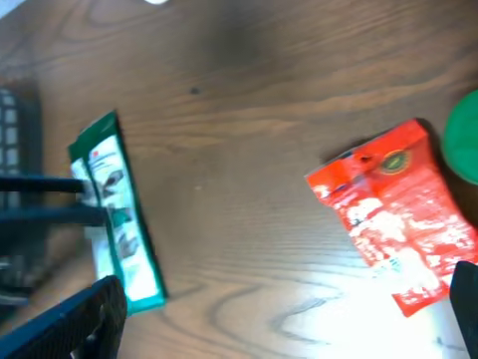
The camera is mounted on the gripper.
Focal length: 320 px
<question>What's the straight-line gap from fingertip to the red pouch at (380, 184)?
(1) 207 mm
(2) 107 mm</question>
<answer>1</answer>
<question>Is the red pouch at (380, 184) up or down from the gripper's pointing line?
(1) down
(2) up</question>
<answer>1</answer>
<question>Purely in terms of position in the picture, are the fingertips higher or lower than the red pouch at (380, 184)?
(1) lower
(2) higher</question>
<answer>1</answer>
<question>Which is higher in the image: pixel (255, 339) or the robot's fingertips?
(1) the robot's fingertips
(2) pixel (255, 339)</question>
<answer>1</answer>
